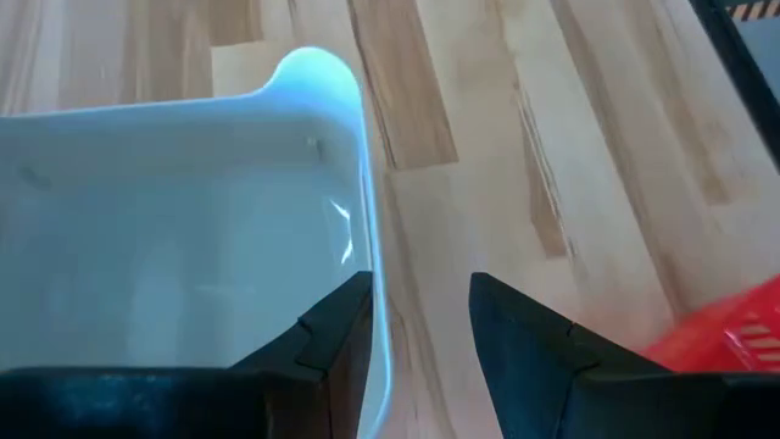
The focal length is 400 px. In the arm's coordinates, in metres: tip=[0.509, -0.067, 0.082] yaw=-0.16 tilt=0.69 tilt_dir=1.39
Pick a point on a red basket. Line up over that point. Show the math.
Red basket: pixel (724, 340)
Where the gripper would land: (412, 323)
Offset right in the picture ≈ 0.146 m
Offset up in the picture ≈ -0.010 m
Picture right, in the arm's axes = (cos(yaw), sin(yaw)) = (cos(-0.16), sin(-0.16)) = (0.987, -0.159)
Picture up, in the arm's axes = (-sin(yaw), cos(yaw)) = (0.159, 0.987)
Move = offset right × picture right + offset up × picture up = 0.146 × (0.987, -0.159) + (-0.010) × (0.159, 0.987) = (0.143, -0.033) m
Goal = tip + move = (0.509, -0.067) + (0.143, -0.033) = (0.652, -0.100) m
Distance to move = √(0.143² + (-0.033)²) = 0.147 m
Lined up before the move (within 0.02 m)? 0.147 ≥ 0.02, so no
